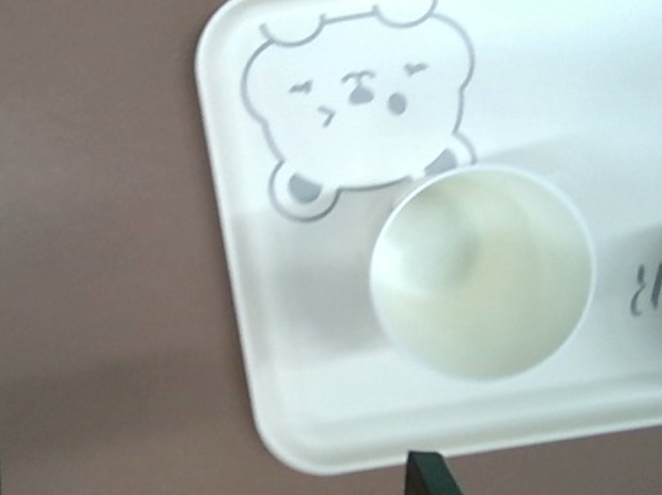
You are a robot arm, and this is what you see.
Looking at this photo's reflection in a mirror, which side of the picture is the tray at 620,61 on, left or right?
(A) right
(B) left
-> B
Swiping the cup at 481,263 toward the gripper: left or right, from the camera's view?
(A) left
(B) right
-> A
